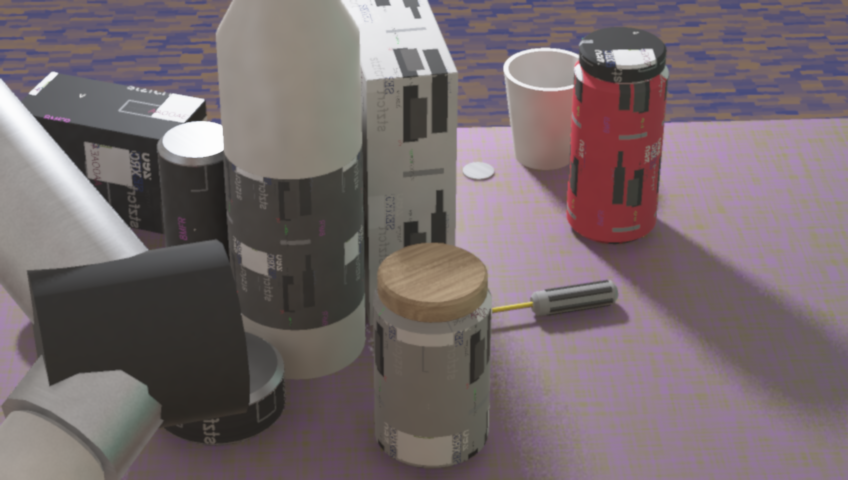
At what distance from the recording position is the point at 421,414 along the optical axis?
1154 mm

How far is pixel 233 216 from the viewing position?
1.21m

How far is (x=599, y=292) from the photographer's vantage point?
131.7cm

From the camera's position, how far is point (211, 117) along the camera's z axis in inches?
122.20

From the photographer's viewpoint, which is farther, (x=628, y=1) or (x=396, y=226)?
(x=628, y=1)

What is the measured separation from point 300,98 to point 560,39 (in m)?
2.23

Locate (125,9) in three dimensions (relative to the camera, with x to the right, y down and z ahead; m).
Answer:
(-0.535, -0.413, 3.427)

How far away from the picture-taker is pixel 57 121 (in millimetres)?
1380

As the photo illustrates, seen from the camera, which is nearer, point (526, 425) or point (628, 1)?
point (526, 425)

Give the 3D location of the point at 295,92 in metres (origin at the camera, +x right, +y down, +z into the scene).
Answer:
(-0.077, -0.088, 1.141)

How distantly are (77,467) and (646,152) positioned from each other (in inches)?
21.62

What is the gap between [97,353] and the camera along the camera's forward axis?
37.77 inches

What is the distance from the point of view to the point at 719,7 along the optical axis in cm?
344.1

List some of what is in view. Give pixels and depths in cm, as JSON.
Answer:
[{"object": "jar", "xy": [432, 355], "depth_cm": 112.9}]

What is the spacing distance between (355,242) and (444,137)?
0.09 metres

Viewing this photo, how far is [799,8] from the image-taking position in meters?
3.44

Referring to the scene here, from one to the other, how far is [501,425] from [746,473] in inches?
6.18

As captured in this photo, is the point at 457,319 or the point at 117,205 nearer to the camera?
the point at 457,319
